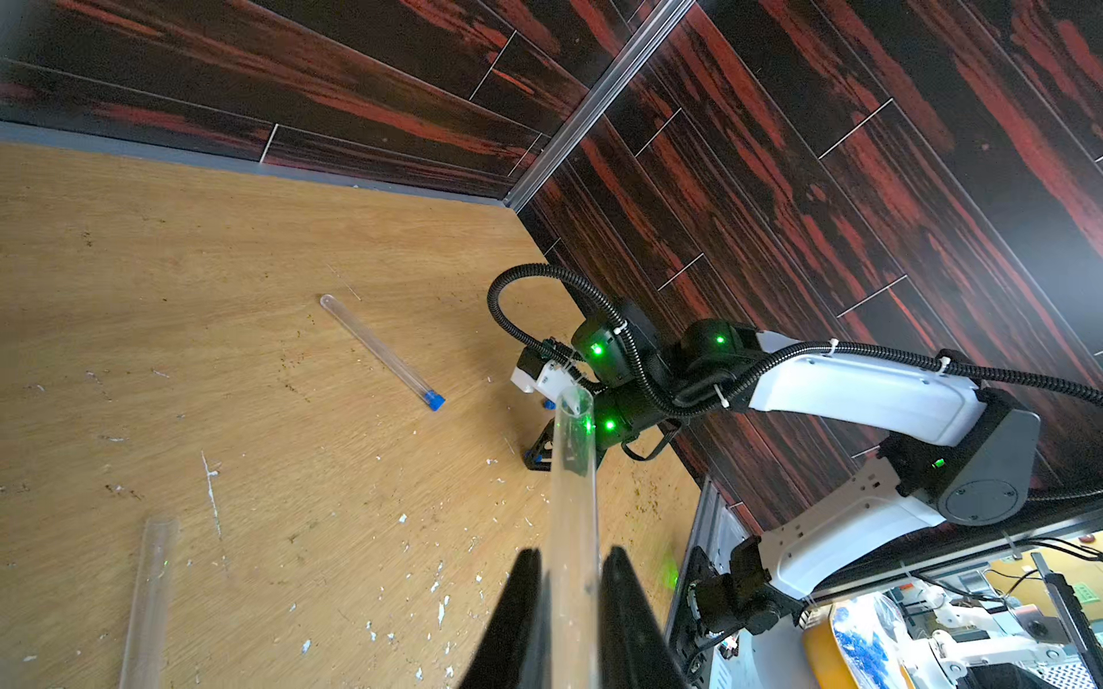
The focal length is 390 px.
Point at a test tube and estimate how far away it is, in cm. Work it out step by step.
Location: (331, 305)
Edges: (323, 295), (440, 406)
Size in the image = sqrt((440 - 323)**2 + (406 - 295)**2) = 161 px
Physical size ~ 16.5 cm
Distance from the camera = focal length * physical size / size in the image = 390 * 16.5 / 161 = 40.0 cm
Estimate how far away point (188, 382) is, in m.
0.289
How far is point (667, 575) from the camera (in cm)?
58.3
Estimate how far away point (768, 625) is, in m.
0.492
